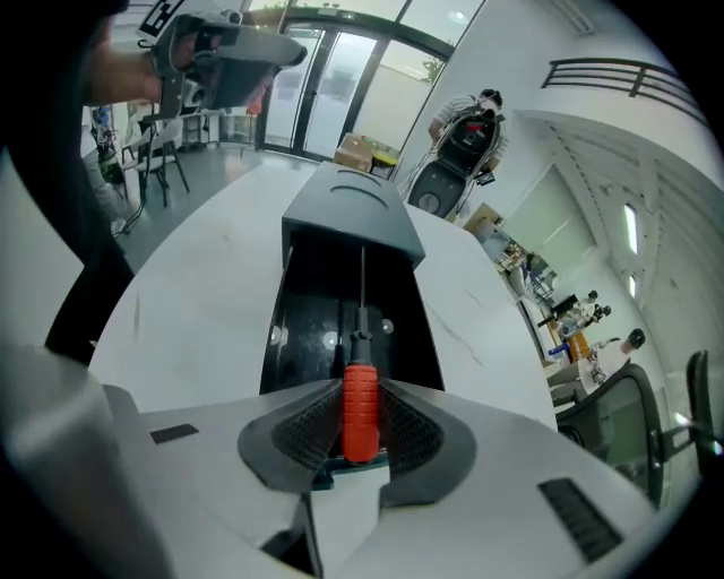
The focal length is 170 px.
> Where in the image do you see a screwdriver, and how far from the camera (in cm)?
(360, 403), 9 centimeters
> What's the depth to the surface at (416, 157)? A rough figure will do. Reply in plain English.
From where the picture was taken, the surface at (416, 157) is about 224 centimeters away.
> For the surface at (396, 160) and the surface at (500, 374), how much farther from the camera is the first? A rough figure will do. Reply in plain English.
The difference in camera distance, the surface at (396, 160) minus the surface at (500, 374), is 212 centimeters.
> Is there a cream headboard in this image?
no
